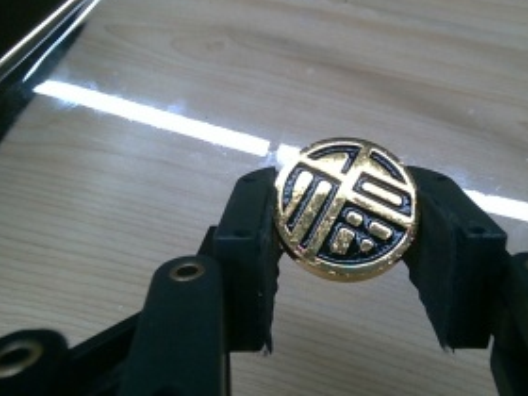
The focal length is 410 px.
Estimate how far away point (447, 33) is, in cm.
22.0
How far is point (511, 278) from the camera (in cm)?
6.7
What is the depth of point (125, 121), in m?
0.192
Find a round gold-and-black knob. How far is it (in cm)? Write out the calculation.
Pixel: (346, 208)
Edge pixels: (343, 138), (350, 279)
Size in pixels = sqrt((350 - 343)^2 + (279 - 138)^2) = 141 px
Real size ≈ 3.2 cm
Distance = focal length * real size / size in pixels = 410 * 3.2 / 141 = 9.3 cm
